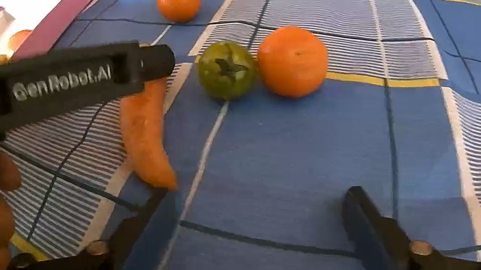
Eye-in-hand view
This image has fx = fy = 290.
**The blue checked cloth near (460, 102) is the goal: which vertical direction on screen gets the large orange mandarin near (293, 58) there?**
Down.

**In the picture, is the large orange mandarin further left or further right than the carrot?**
Right.

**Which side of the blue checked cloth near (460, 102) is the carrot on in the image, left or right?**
Left.

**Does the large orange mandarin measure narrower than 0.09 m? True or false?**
True.

